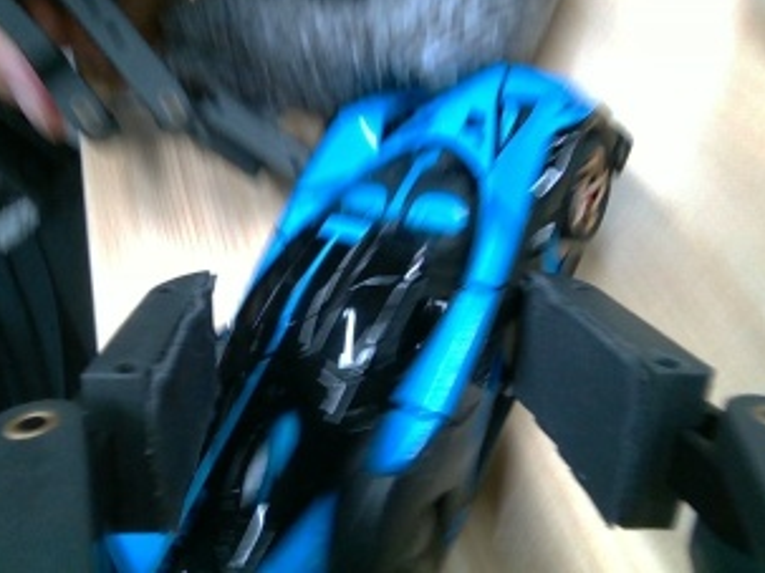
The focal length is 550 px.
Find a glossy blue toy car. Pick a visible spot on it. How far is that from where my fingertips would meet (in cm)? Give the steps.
Where the fingertips would meet: at (363, 301), depth ≈ 11.2 cm
Glossy blue toy car: at (448, 200), depth ≈ 9.5 cm
Forward = object depth - fingertip depth = 9.5 - 11.2 = -1.7 cm
Right of the fingertips ≈ 1.3 cm
Down from the fingertips ≈ -1.9 cm
Total distance = √(forward² + right² + down²) = √((-1.7)² + 1.3² + (-1.9)²) = 2.9 cm
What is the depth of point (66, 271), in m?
0.287
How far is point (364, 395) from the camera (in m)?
0.081
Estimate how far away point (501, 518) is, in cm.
11.4
